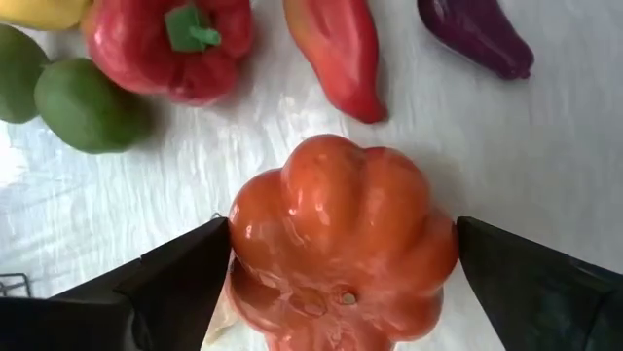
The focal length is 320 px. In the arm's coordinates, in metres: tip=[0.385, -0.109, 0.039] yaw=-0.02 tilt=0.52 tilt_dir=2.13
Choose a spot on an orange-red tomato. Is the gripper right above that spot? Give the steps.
Orange-red tomato: pixel (345, 238)
Where the gripper would land: (343, 233)
Error right in the image ~ 0.006 m
Error up in the image ~ 0.001 m
Image right, in the arm's axes = (cos(yaw), sin(yaw)) = (cos(-0.02), sin(-0.02)) = (1.000, -0.020)
Image up, in the arm's axes = (-sin(yaw), cos(yaw)) = (0.020, 1.000)
Move = error right * image right + error up * image up = 0.006 * (1.000, -0.020) + 0.001 * (0.020, 1.000) = (0.006, 0.001) m
Target = tip + move = (0.385, -0.109) + (0.006, 0.001) = (0.391, -0.108) m
Length of the move = sqrt(0.006**2 + 0.001**2) = 0.006 m
Lined up (within 0.02 m)? 0.006 < 0.02, so yes
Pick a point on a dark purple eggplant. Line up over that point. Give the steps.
Dark purple eggplant: pixel (468, 23)
Where the gripper would land: (343, 233)
Error right in the image ~ 0.046 m
Error up in the image ~ 0.079 m
Image right, in the arm's axes = (cos(yaw), sin(yaw)) = (cos(-0.02), sin(-0.02)) = (1.000, -0.020)
Image up, in the arm's axes = (-sin(yaw), cos(yaw)) = (0.020, 1.000)
Move = error right * image right + error up * image up = 0.046 * (1.000, -0.020) + 0.079 * (0.020, 1.000) = (0.048, 0.078) m
Target = tip + move = (0.385, -0.109) + (0.048, 0.078) = (0.433, -0.031) m
Length of the move = sqrt(0.048**2 + 0.078**2) = 0.092 m
Lined up to begin with (within 0.02 m)? 0.092 >= 0.02, so no
